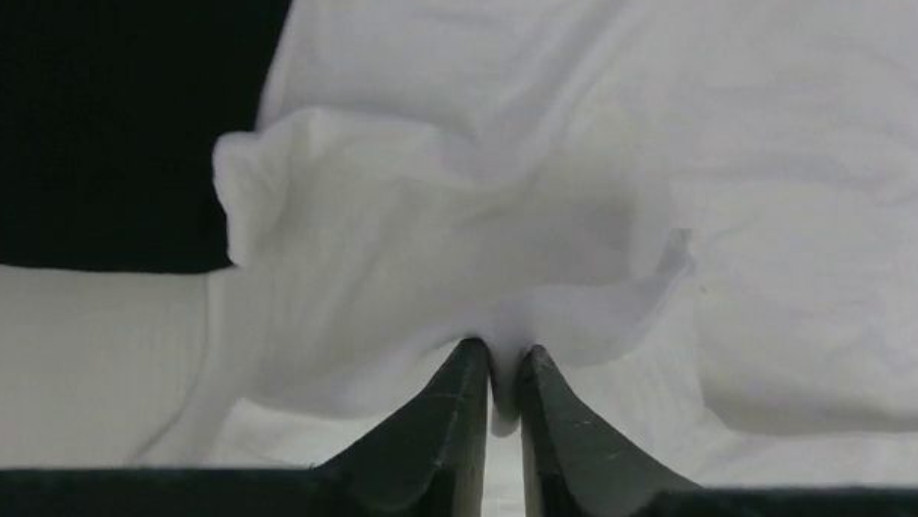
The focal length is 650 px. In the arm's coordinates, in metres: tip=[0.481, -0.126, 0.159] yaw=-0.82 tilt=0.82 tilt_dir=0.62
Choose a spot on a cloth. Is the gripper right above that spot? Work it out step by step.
Cloth: at (453, 262)
Where the gripper would land: (455, 303)
Error right in the image ~ -0.001 m
Error up in the image ~ 0.017 m
Image right, in the arm's axes = (cos(yaw), sin(yaw)) = (cos(-0.82), sin(-0.82)) = (0.682, -0.731)
Image up, in the arm's axes = (-sin(yaw), cos(yaw)) = (0.731, 0.682)
Move = error right * image right + error up * image up = -0.001 * (0.682, -0.731) + 0.017 * (0.731, 0.682) = (0.012, 0.012) m
Goal = tip + move = (0.481, -0.126) + (0.012, 0.012) = (0.493, -0.114) m
Distance to move = sqrt(0.012**2 + 0.012**2) = 0.017 m
Lined up (within 0.02 m)? 0.017 < 0.02, so yes
